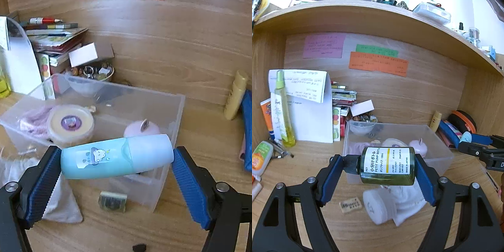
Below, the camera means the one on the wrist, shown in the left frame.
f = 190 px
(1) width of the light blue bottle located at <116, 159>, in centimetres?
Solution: 2.3 centimetres
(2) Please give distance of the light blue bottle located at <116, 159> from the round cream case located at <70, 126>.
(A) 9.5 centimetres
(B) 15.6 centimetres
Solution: B
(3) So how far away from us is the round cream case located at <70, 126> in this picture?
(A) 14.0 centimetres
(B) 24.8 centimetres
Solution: B
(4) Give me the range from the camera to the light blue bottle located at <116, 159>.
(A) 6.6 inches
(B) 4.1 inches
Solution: B
